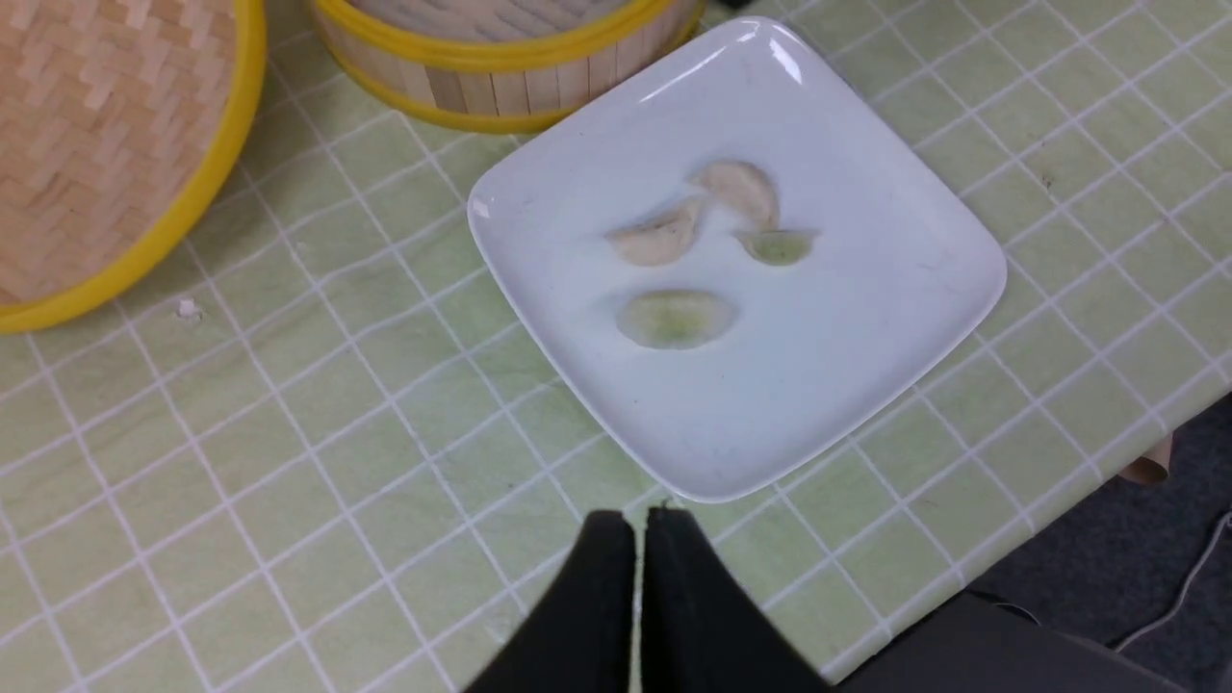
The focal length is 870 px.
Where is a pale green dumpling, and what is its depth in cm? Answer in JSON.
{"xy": [669, 319], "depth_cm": 45.5}
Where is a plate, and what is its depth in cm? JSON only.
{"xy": [729, 410], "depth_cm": 46.2}
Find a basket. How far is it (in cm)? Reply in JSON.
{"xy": [130, 75], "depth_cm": 49.6}
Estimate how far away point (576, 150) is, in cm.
50.5
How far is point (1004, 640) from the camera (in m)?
0.788
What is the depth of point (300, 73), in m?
0.534
